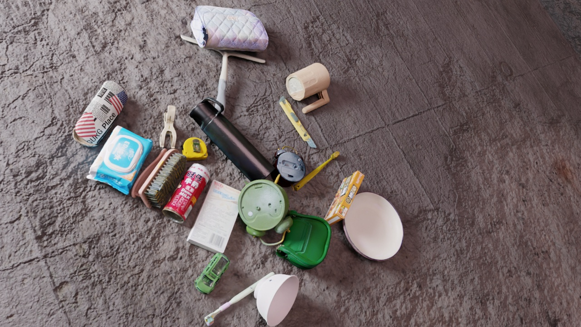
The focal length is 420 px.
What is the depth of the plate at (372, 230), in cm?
112.9
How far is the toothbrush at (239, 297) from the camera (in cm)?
91.7
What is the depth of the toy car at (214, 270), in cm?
89.6
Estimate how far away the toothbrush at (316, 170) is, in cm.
114.1
